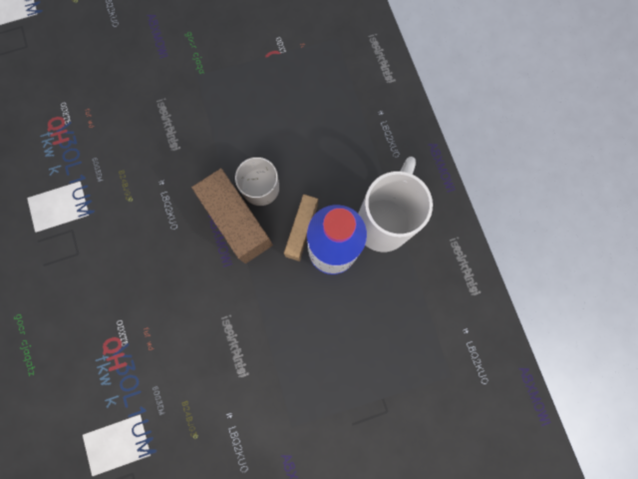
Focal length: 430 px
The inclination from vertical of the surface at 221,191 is 90°.
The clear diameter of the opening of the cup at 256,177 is 2.0 inches.
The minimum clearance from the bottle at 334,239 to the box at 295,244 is 0.2 inches.
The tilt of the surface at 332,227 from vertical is 90°.
